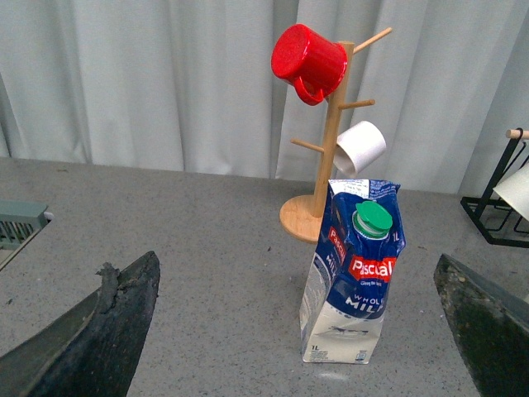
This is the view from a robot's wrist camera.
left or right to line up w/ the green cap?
right
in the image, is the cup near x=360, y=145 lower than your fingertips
no
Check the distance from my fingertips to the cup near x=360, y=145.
about 44.0 centimeters
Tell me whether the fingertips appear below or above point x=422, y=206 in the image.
below
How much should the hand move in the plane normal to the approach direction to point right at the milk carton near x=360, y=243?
right 6.9 centimeters, down 9.6 centimeters
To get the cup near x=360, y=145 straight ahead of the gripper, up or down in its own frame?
down
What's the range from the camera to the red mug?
about 38.9 centimeters
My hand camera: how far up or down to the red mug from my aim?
up 1.7 centimeters
